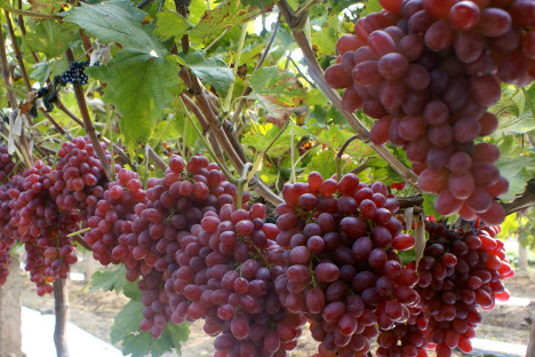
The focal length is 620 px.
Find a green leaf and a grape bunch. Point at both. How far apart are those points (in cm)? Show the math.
Green leaf: pixel (117, 25), depth ≈ 75.5 cm
Grape bunch: pixel (344, 266), depth ≈ 67.5 cm
Gap in the image plane ≈ 38.9 cm
Depth gap = 75.5 - 67.5 = 8.0 cm
Distance = √(gap in the image plane² + depth gap²) = √(38.9² + 8.0²) = 39.7 cm
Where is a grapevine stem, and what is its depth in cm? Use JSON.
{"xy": [89, 123], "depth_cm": 103.7}
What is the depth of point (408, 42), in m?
0.509
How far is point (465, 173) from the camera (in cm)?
50.3
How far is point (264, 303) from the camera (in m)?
0.724
